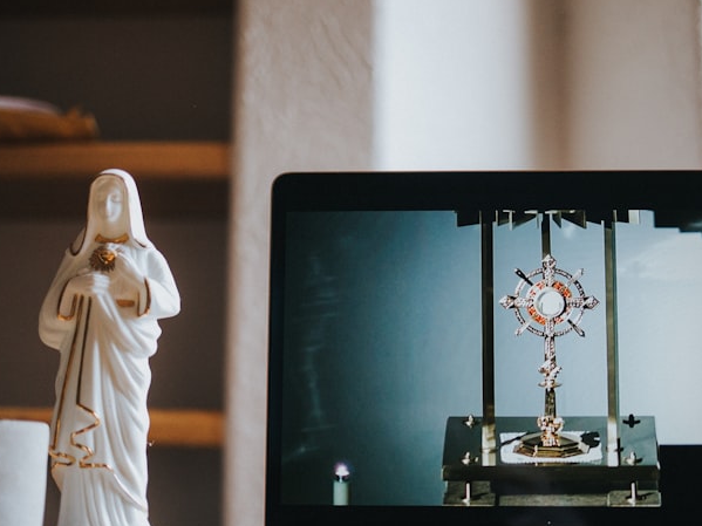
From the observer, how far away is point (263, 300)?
110cm

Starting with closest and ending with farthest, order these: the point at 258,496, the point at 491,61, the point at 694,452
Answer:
the point at 694,452 → the point at 258,496 → the point at 491,61

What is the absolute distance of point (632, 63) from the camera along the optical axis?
125cm

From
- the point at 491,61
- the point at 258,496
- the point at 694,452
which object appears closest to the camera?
the point at 694,452

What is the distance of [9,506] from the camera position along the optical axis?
0.65 metres

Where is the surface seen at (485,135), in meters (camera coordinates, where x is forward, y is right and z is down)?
(1.24, 0.18, -0.17)

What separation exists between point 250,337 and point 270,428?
1.17 ft

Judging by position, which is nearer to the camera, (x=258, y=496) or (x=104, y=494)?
(x=104, y=494)

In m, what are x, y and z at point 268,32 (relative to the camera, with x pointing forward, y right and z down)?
(1.16, -0.10, -0.29)

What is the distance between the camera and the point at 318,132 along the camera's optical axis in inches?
44.5

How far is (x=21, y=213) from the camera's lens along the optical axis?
4.25 ft

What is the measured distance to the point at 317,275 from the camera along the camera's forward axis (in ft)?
2.55

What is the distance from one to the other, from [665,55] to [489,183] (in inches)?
22.3

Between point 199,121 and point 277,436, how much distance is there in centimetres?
69

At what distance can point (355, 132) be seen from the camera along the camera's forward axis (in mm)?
1128

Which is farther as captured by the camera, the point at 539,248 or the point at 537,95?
the point at 537,95

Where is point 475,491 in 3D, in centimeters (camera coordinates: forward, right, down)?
(72, 10, 18)

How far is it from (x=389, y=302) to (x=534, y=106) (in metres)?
0.63

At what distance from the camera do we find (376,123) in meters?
1.13

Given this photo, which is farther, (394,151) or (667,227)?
(394,151)

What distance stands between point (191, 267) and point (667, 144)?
66 cm

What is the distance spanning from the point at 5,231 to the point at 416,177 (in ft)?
2.48

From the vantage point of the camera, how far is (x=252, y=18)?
1.16m
